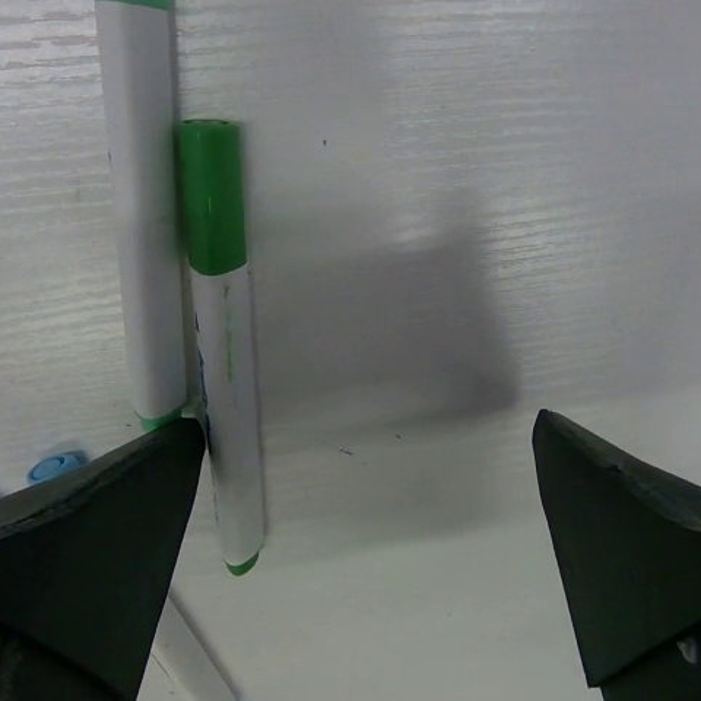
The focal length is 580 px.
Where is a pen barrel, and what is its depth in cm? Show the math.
Location: (136, 59)
Edges: (116, 211), (176, 208)
Size in pixels = √((176 − 116)² + (211 − 208)²) = 60 px
True size ≈ 1.2 cm
Distance = focal length × true size ÷ size in pixels = 580 × 1.2 ÷ 60 = 11.6 cm
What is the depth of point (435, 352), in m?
0.150
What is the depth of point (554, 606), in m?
0.205
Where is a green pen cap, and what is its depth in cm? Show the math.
Location: (211, 142)
Edges: (209, 121), (215, 275)
Size in pixels = √((215 − 209)² + (275 − 121)²) = 154 px
True size ≈ 3.2 cm
Distance = focal length × true size ÷ size in pixels = 580 × 3.2 ÷ 154 = 12.1 cm
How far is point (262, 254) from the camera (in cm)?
13.3
